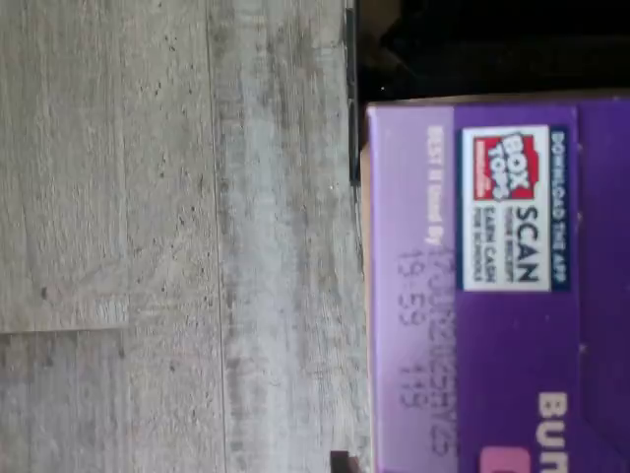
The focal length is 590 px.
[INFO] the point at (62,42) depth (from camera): 0.379 metres
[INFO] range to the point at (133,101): 0.376 metres
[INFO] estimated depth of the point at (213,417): 0.366 metres
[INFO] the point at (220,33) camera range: 0.375 metres
